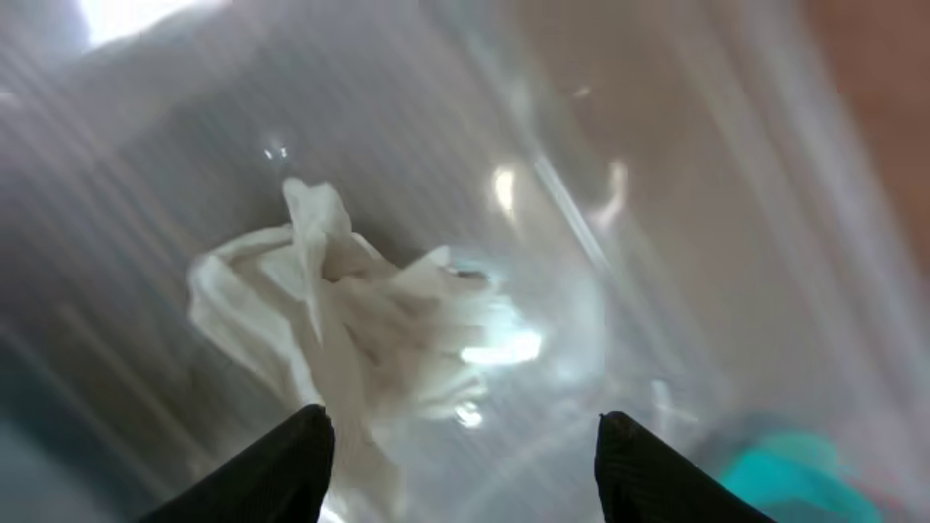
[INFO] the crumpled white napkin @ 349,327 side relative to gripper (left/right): Left.
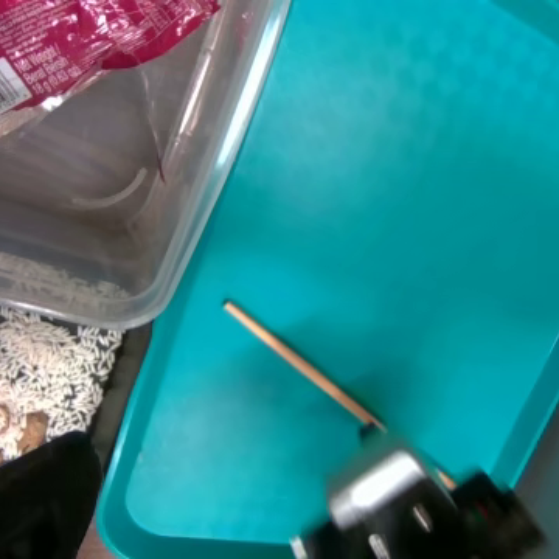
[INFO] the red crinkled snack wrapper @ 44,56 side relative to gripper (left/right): Left.
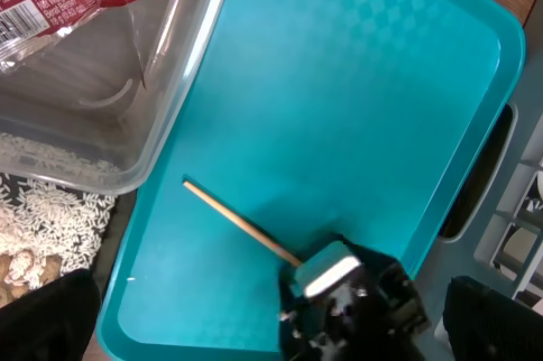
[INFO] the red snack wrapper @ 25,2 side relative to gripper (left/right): Left.
